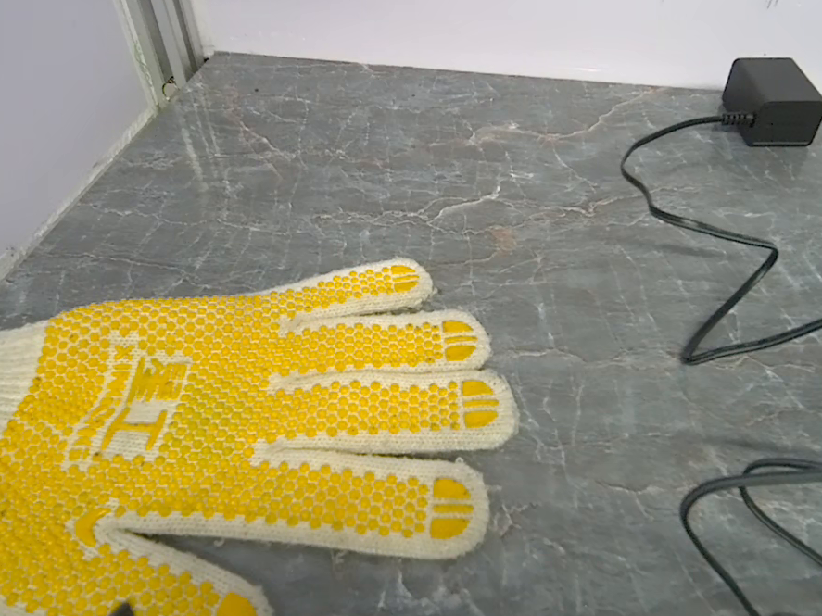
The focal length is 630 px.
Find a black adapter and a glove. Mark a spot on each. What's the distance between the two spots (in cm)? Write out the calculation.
Black adapter: pixel (774, 98), depth ≈ 33.0 cm
Glove: pixel (82, 431), depth ≈ 21.9 cm
Difference in the image plane ≈ 33.4 cm
Depth difference = 33.0 - 21.9 = 11.1 cm
Total distance = √(difference in the image plane² + depth difference²) = √(33.4² + 11.1²) = 35.2 cm
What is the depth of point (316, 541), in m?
0.195
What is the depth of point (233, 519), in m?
0.199
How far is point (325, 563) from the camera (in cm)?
19.4
